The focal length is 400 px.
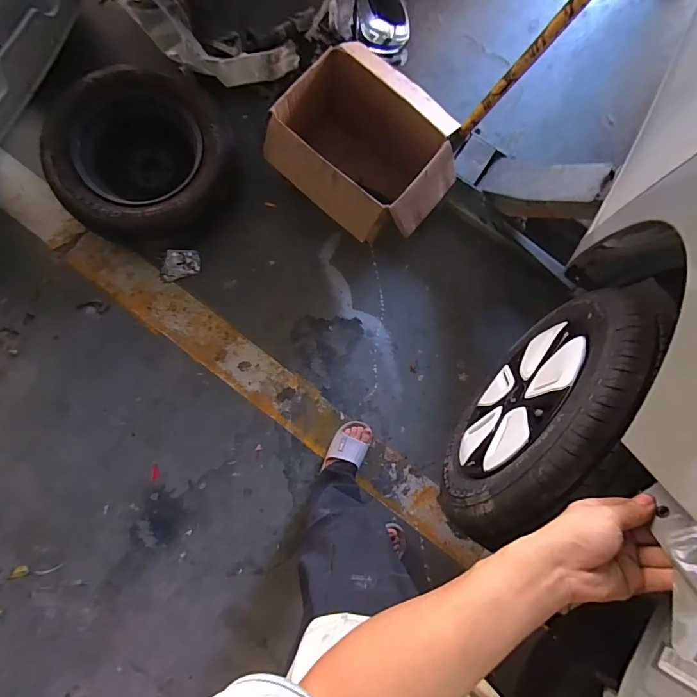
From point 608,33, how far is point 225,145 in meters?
1.528

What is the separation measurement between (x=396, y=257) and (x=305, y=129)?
46.5cm

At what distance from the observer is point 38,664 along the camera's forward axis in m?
1.065

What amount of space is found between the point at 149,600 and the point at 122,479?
33.9 centimetres

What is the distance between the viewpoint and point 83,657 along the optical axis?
42.18 inches

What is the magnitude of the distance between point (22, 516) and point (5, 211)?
0.854 m

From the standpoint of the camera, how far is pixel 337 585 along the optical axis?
52.7cm

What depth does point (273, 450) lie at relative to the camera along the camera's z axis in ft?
3.908

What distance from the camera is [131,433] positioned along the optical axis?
1146 millimetres

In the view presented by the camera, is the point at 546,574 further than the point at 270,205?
No

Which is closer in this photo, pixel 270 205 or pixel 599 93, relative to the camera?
pixel 270 205

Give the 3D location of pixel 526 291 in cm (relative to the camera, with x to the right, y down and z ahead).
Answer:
(58.6, -18.7, 133.1)

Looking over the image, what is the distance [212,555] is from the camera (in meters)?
1.146

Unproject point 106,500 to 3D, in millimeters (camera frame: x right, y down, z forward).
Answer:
(-673, 423, 1125)

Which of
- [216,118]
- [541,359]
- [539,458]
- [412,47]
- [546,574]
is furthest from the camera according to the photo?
[412,47]

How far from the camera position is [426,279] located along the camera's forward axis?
51.24 inches

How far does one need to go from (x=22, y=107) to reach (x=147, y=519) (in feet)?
3.853

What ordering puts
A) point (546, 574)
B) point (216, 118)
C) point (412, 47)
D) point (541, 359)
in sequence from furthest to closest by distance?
point (412, 47) > point (216, 118) > point (541, 359) > point (546, 574)

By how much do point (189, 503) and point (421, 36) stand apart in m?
1.734

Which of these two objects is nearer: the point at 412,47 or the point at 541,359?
the point at 541,359

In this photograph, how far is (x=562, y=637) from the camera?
0.878 metres

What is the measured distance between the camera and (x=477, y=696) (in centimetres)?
40.9

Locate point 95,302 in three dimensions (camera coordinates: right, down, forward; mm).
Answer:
(-736, -133, 1177)
